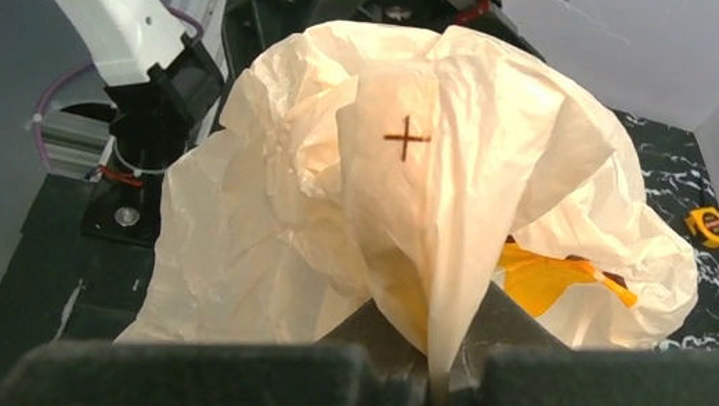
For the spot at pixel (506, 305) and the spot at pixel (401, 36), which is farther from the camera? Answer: The spot at pixel (401, 36).
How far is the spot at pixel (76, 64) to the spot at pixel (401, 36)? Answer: Approximately 24.8in.
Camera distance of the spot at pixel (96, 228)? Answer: Approximately 23.0in.
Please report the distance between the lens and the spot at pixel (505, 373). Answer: Approximately 1.4in.
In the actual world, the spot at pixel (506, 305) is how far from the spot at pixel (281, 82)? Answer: Approximately 3.3in.
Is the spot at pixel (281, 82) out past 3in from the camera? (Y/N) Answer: Y.
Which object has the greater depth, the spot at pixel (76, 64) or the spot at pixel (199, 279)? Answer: The spot at pixel (76, 64).
